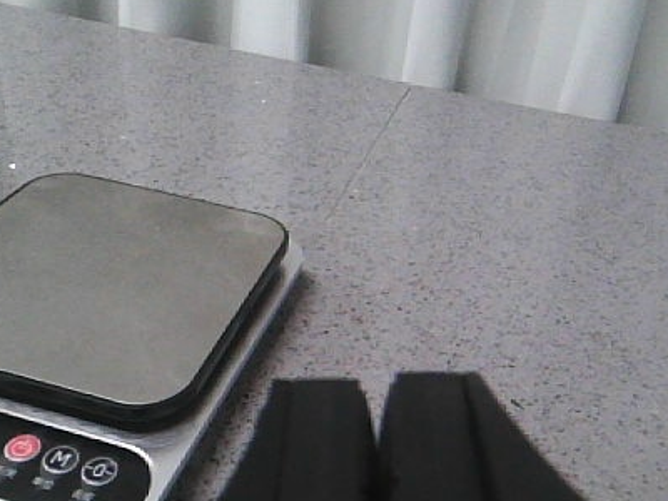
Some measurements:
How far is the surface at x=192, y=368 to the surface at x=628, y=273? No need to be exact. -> 11 inches
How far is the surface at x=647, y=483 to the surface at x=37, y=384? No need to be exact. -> 9 inches
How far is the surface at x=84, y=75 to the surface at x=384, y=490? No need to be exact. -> 23 inches
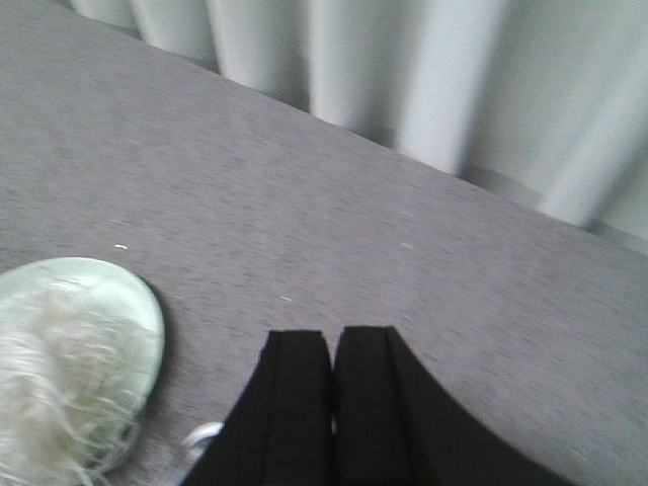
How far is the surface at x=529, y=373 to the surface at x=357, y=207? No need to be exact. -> 8 inches
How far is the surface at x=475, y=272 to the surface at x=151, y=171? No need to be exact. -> 13 inches
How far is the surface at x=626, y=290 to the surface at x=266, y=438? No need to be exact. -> 17 inches
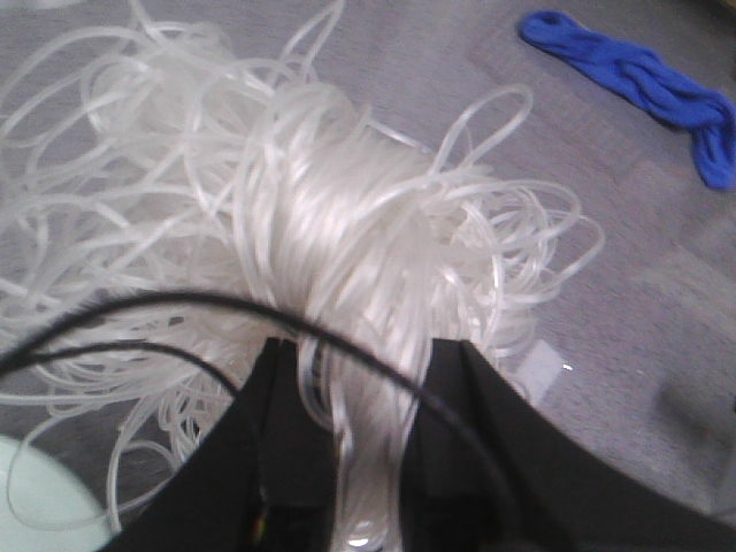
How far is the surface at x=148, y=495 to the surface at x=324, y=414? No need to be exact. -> 10 inches
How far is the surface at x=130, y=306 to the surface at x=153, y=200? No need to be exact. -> 1 inch
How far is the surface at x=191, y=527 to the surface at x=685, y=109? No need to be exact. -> 33 inches
